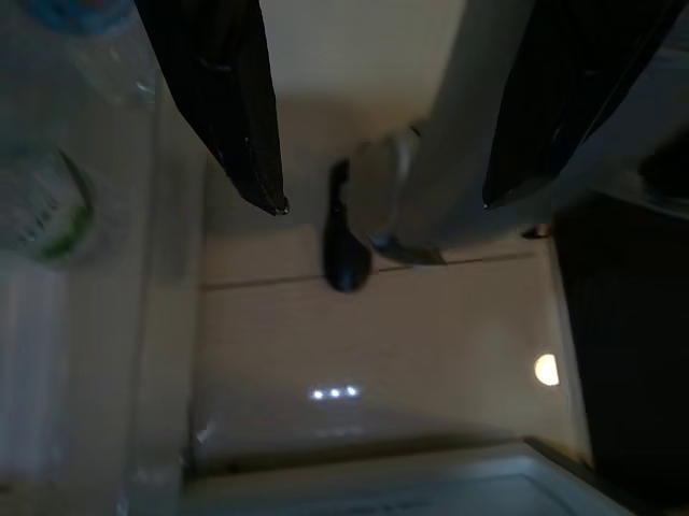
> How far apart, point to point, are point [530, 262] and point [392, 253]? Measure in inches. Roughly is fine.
15 in
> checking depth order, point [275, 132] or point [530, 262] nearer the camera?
point [275, 132]
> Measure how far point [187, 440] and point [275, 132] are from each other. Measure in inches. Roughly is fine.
21 in
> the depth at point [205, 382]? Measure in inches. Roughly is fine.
22 in
